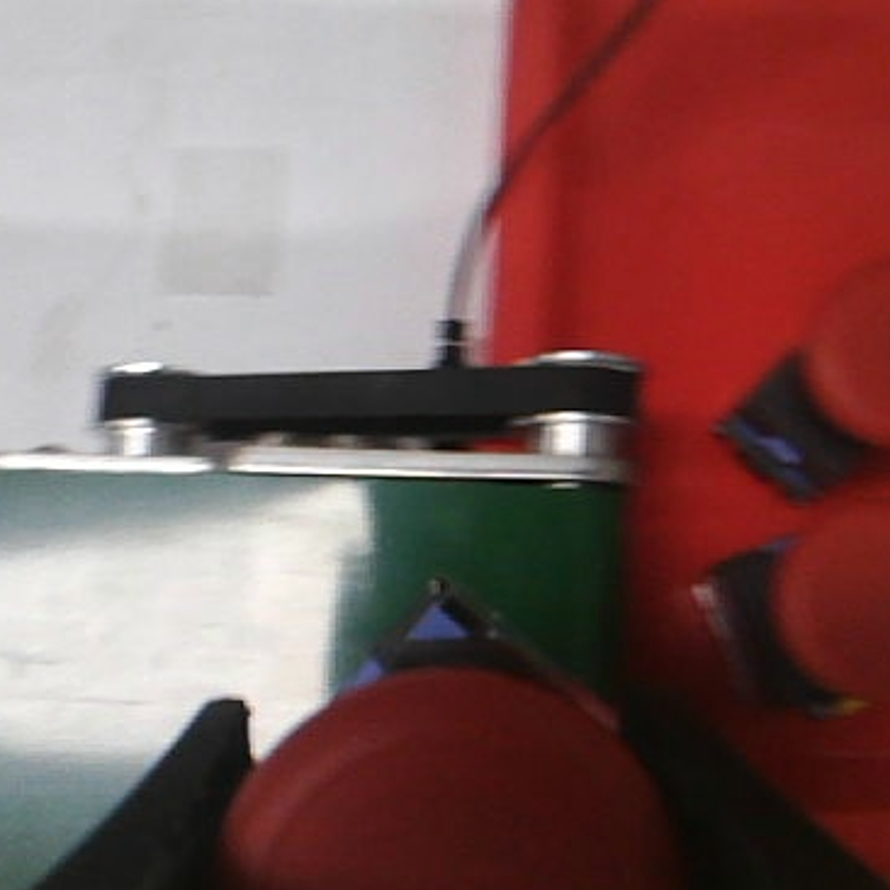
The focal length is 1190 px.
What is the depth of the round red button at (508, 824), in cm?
8.8
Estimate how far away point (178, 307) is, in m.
0.314
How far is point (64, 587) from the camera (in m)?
0.230
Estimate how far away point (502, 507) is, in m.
0.232
